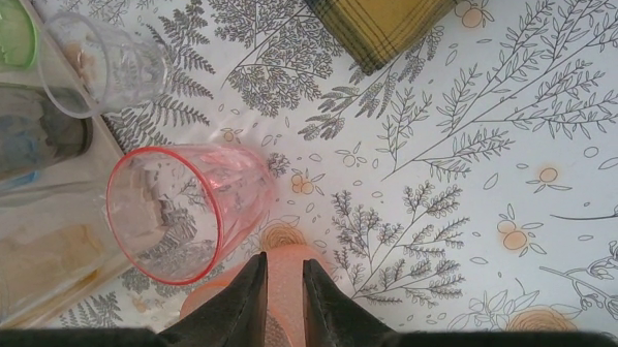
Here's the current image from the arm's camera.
[request] To place the cloth seen at (375,13) at the tray seen at (95,164), which direction across the image would it travel, left or right?
Options: right | left
[reply] left
[request] Direction in the image for moving the cloth seen at (375,13) to the tray seen at (95,164)? Answer up or down.
Options: down | up
[reply] down
[request] The tray seen at (95,164) is fixed. To meet it, should the cloth seen at (375,13) go farther from the camera or closer to the camera? Reply with one of those two words.
Options: closer | farther
[reply] farther
